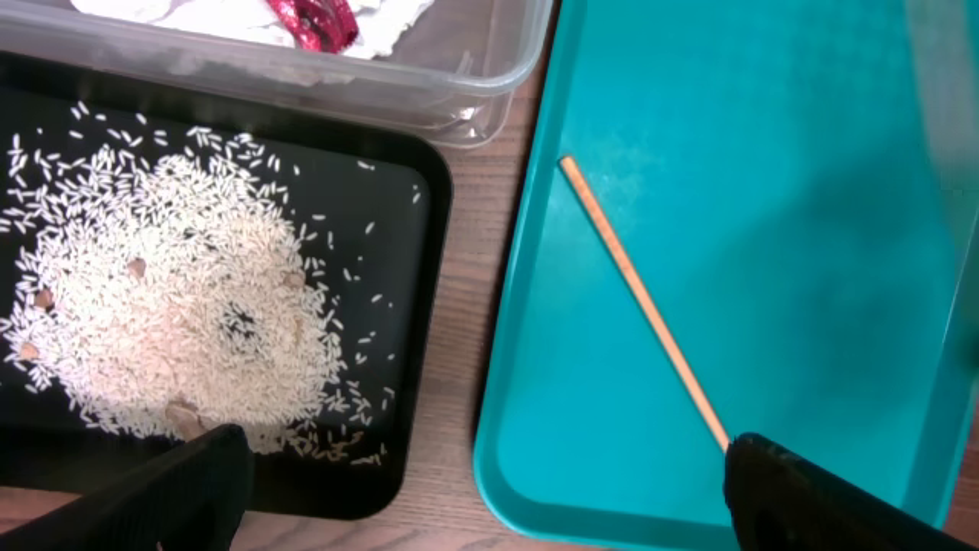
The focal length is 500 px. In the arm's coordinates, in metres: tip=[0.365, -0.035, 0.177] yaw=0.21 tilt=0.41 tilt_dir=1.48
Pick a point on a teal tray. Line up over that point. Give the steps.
Teal tray: pixel (762, 120)
Where the gripper would land: (445, 315)
Offset right in the picture ~ 0.185 m
Offset up in the picture ~ 0.114 m
Picture right, in the arm's axes = (cos(yaw), sin(yaw)) = (cos(0.21), sin(0.21)) = (0.978, 0.208)
Picture up, in the arm's axes = (-sin(yaw), cos(yaw)) = (-0.208, 0.978)
Move = offset right * picture right + offset up * picture up = 0.185 * (0.978, 0.208) + 0.114 * (-0.208, 0.978) = (0.157, 0.150) m
Target = tip + move = (0.365, -0.035) + (0.157, 0.150) = (0.522, 0.115) m
Length of the move = sqrt(0.157**2 + 0.150**2) = 0.217 m
Lined up before moving (within 0.02 m)? 0.217 >= 0.02, so no
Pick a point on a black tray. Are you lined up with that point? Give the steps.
Black tray: pixel (66, 458)
Where the gripper would land: (445, 315)
Offset right in the picture ~ -0.192 m
Offset up in the picture ~ -0.071 m
Picture right, in the arm's axes = (cos(yaw), sin(yaw)) = (cos(0.21), sin(0.21)) = (0.978, 0.208)
Picture up, in the arm's axes = (-sin(yaw), cos(yaw)) = (-0.208, 0.978)
Move = offset right * picture right + offset up * picture up = -0.192 * (0.978, 0.208) + (-0.071) * (-0.208, 0.978) = (-0.173, -0.109) m
Target = tip + move = (0.365, -0.035) + (-0.173, -0.109) = (0.192, -0.144) m
Length of the move = sqrt((-0.173)**2 + (-0.109)**2) = 0.204 m
Lined up (within 0.02 m)? 0.204 >= 0.02, so no
